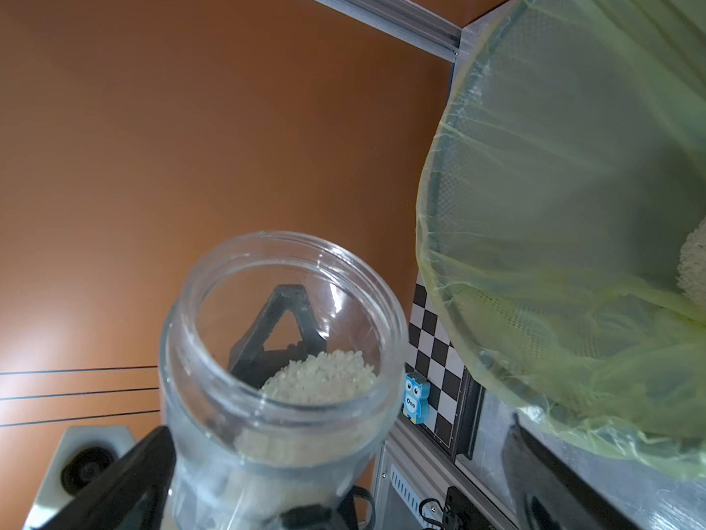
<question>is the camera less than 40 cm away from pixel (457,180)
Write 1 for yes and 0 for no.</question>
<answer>1</answer>
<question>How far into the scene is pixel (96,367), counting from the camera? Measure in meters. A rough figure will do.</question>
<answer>Pixel (96,367) sits about 0.50 m away.</answer>
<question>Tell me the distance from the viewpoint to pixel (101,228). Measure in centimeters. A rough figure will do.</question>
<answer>Depth: 47 cm.</answer>
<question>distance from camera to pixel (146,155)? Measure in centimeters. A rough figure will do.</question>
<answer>48 cm from the camera.</answer>
